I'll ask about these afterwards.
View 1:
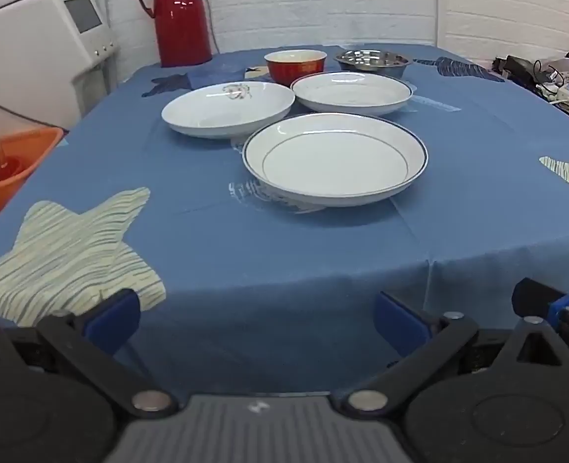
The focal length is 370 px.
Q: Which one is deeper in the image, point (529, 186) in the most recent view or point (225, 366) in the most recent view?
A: point (529, 186) in the most recent view
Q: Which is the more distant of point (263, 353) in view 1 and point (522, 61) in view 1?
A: point (522, 61) in view 1
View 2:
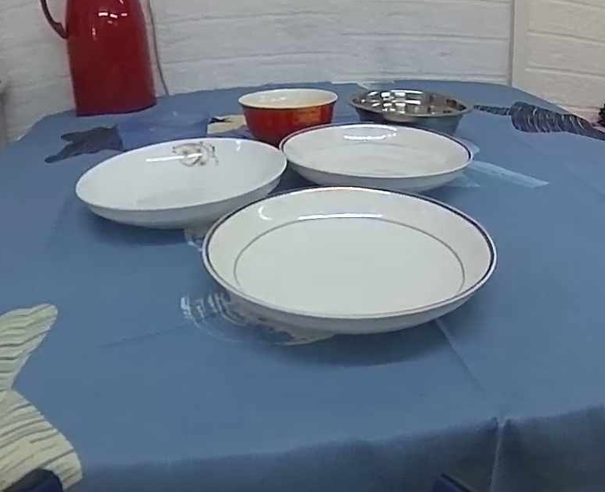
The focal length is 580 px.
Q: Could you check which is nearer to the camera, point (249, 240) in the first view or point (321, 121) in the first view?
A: point (249, 240) in the first view
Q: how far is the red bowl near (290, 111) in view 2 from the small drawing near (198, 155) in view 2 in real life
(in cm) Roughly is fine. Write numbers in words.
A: eleven centimetres
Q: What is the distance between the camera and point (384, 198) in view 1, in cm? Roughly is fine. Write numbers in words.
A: thirty centimetres
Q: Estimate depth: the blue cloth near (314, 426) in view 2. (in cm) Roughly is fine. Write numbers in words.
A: twenty-six centimetres
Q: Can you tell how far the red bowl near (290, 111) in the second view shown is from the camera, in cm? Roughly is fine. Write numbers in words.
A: sixty centimetres
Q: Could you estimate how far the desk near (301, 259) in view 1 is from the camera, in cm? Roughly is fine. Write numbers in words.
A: twenty-seven centimetres
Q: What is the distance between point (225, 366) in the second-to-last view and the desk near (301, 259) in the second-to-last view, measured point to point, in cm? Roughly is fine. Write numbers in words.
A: ten centimetres
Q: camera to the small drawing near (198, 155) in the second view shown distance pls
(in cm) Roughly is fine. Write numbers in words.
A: fifty-seven centimetres
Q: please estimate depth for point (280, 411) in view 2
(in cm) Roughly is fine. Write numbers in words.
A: twenty-six centimetres
